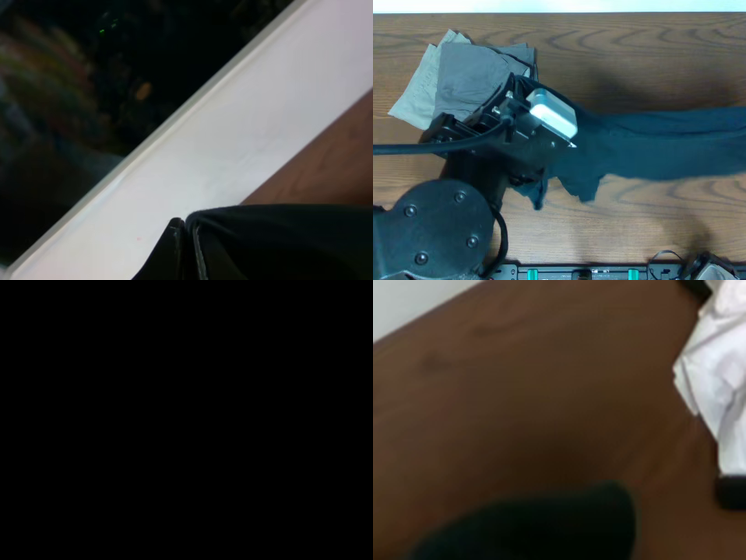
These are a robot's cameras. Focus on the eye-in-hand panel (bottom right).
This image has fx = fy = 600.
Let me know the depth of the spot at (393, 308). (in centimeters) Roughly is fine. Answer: Estimated at 72 cm.
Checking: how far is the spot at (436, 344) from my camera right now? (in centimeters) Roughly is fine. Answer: 73 cm.
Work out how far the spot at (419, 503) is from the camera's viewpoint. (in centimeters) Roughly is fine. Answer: I'd say 62 cm.
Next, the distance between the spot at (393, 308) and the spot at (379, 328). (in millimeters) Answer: Roughly 35 mm in a straight line.
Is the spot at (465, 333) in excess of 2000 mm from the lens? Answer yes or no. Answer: no
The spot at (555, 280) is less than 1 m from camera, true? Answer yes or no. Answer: yes
